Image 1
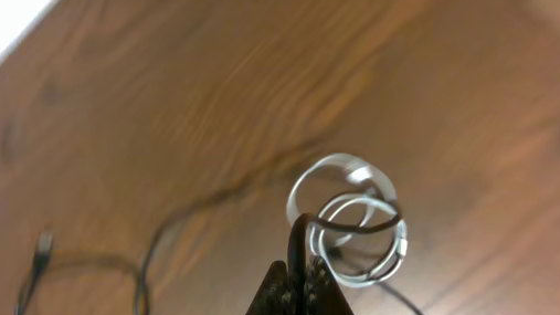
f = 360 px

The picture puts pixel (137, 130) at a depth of 43.3 cm.
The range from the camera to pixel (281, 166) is 41.3 cm.
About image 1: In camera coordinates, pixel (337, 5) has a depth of 41.6 cm.
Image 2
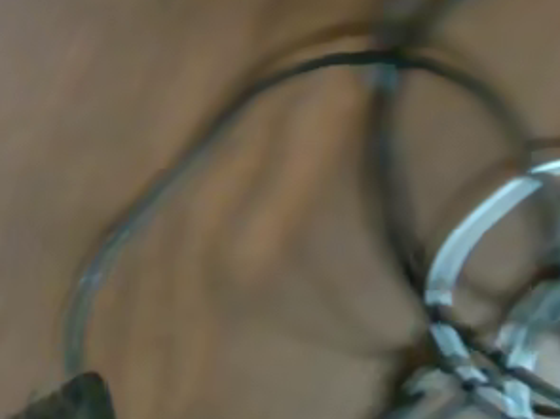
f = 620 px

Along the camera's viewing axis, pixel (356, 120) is 22.9 cm out.
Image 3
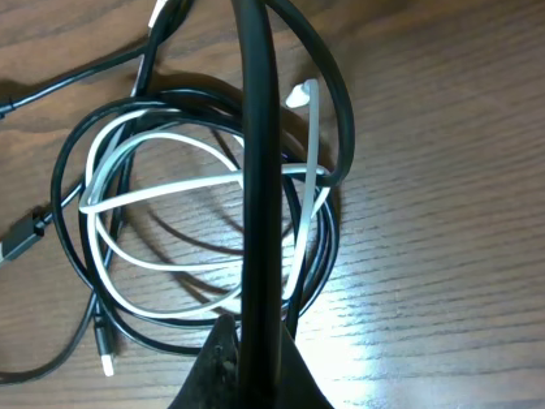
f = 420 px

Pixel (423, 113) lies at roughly 18.2 cm from the camera.
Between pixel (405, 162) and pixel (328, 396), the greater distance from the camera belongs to pixel (328, 396).
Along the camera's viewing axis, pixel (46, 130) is 21.0 cm out.
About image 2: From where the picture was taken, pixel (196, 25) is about 24.7 cm away.
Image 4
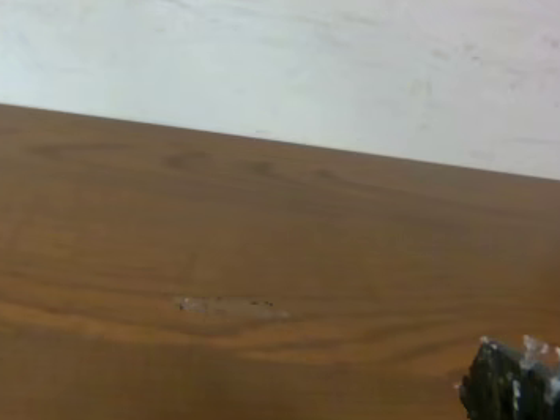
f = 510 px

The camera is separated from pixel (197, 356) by 31.5 cm.
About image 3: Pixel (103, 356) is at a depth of 23.7 cm.
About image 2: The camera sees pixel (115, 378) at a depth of 28.3 cm.
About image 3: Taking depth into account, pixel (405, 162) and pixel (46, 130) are 17.8 cm apart.
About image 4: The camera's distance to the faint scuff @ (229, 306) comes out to 36.0 cm.
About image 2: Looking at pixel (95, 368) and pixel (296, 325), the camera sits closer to pixel (296, 325).
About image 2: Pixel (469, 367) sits 22.5 cm from the camera.
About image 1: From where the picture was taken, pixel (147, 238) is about 42.4 cm away.
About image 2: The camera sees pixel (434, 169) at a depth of 22.1 cm.
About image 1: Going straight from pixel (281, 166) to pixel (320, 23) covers 17.2 cm.
